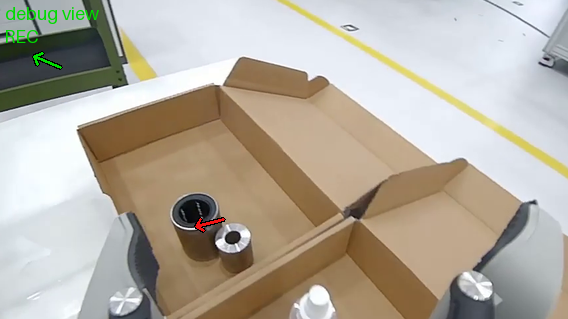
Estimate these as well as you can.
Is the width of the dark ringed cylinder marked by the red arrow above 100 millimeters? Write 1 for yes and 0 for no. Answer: 0
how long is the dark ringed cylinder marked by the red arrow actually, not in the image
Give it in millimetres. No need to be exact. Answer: It's 81 millimeters long.
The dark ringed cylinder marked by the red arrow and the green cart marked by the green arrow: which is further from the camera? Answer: The green cart is farther.
